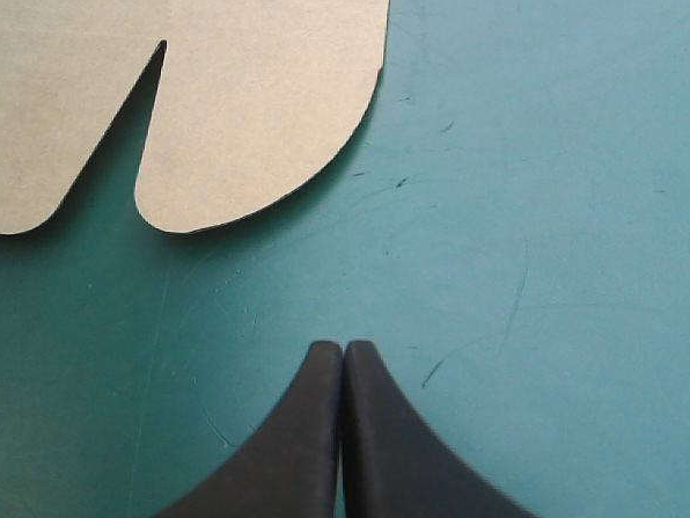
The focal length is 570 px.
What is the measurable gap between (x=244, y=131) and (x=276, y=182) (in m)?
0.027

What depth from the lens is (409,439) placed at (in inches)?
3.28

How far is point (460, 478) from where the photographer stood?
0.074 meters

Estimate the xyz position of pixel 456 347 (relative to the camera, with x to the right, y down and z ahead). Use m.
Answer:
(0.040, 0.031, 0.208)

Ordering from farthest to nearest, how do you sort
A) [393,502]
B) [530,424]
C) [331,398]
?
[530,424]
[331,398]
[393,502]

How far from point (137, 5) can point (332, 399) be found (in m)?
0.234

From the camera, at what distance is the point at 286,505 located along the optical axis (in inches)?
2.58

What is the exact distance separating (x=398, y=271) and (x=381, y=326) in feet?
0.071

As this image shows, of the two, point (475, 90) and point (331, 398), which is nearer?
point (331, 398)

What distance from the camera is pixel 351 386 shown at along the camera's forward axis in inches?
3.93

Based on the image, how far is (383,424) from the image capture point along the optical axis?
87 mm

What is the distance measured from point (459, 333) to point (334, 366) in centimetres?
11.3

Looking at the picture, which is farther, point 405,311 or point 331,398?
point 405,311

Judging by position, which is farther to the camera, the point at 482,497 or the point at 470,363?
the point at 470,363

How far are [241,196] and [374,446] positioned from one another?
154 mm

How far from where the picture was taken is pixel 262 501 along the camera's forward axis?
6.7 centimetres

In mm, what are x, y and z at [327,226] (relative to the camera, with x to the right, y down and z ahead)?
(-7, -13, 222)

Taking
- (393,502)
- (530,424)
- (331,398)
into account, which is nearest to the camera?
(393,502)

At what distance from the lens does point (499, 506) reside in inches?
2.65

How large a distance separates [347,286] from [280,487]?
14.4 cm

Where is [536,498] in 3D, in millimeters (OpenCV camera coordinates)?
(60, 76, 187)

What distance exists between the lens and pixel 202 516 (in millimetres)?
63

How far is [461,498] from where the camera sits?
6.8 centimetres
